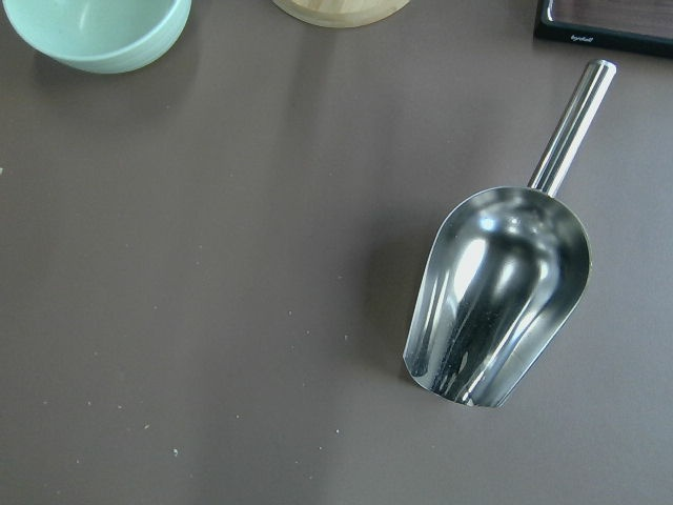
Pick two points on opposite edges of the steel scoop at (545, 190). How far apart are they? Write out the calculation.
Actual size: about 23.9 cm
Opposite edges: (442, 397), (610, 62)
Apparent size = sqrt((610 - 442)^2 + (397 - 62)^2) = 375 px
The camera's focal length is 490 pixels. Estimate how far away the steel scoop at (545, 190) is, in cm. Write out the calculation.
Distance from the camera = focal length * actual size / apparent size = 490 * 23.9 / 375 = 31.2 cm
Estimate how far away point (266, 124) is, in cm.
37.3
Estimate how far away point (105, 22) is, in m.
0.39
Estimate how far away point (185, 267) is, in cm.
35.7
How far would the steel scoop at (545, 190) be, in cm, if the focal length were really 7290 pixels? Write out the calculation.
Distance from the camera = focal length * actual size / apparent size = 7290 * 23.9 / 375 = 464.6 cm
